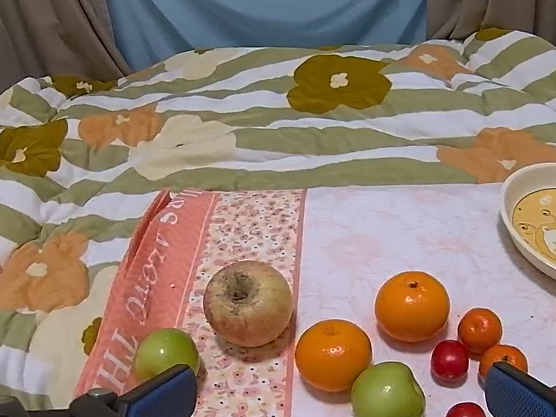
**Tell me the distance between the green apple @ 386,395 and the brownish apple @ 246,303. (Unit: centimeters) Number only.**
12.9

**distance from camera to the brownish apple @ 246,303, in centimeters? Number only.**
34.3

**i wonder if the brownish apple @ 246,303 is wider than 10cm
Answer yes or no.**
no

